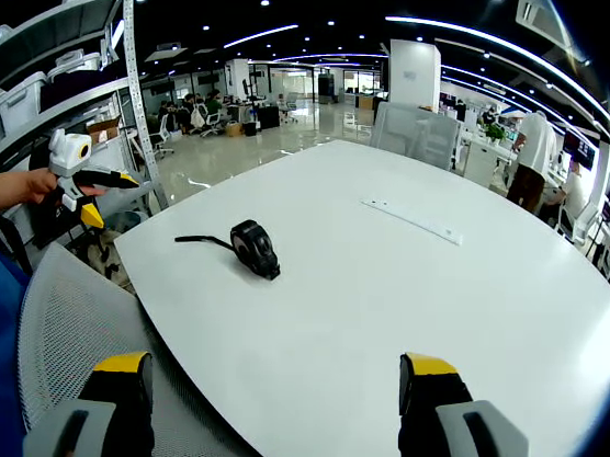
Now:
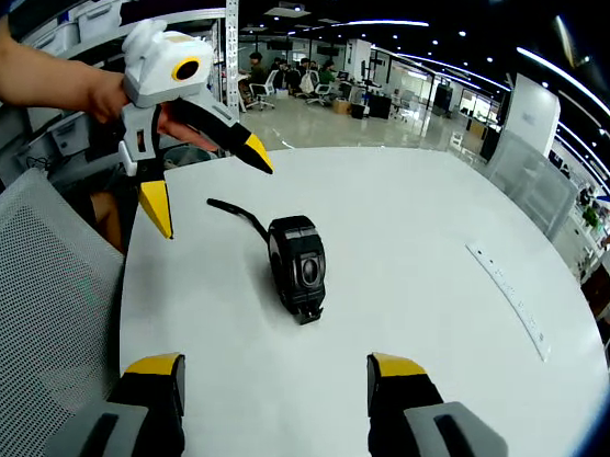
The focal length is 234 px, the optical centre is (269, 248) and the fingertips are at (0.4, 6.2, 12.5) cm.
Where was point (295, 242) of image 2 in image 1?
[250, 233]
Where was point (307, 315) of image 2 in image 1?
[272, 273]
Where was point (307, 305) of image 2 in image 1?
[270, 266]
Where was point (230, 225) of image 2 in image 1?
[200, 247]
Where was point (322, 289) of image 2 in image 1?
[274, 254]
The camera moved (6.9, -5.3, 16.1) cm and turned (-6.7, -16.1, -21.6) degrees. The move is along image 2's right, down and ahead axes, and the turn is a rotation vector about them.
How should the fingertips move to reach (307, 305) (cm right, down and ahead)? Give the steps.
In image 1: (270, 266)
Lens distortion: small
With the camera's turn undone = (270, 266) rotated by (6.7, 16.1, 21.6) degrees = (334, 251)
Disparity in y = 251 - 305 = -54 px
Pixels from centre = 251 - 248 = 3 px
Depth = (focal length × move down - pixels from centre × move ahead) / disparity = (234 × (-5.3) - 3 × 16.1) / (-54) = (-1240.2 - 48.3) / (-54) = -1288.5 / (-54) = 23.9 cm
Right of the camera ≈ 4.1 cm
Down from the camera ≈ 6.0 cm
From the fingertips = (right, down, depth) - fingertips = (4.1, 6.0, 23.9) - (0.4, 6.2, 12.5) = (3.7, -0.2, 11.4) cm
Between the fingers? no
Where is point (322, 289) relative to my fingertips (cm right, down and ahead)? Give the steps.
In image 1: (274, 254)
Lens distortion: small
With the camera's turn undone = (274, 254) rotated by (6.7, 16.1, 21.6) degrees = (343, 241)
Disparity in y = 241 - 289 = -48 px
Pixels from centre = 241 - 248 = -7 px
Depth = (focal length × move down - pixels from centre × move ahead) / disparity = (234 × (-5.3) - (-7) × 16.1) / (-48) = (-1240.2 - (-112.7)) / (-48) = -1127.5 / (-48) = 23.5 cm
Right of the camera ≈ 5.5 cm
Down from the camera ≈ 4.3 cm
From the fingertips = (right, down, depth) - fingertips = (5.5, 4.3, 23.5) - (0.4, 6.2, 12.5) = (5.1, -1.9, 11.0) cm
Between the fingers? no
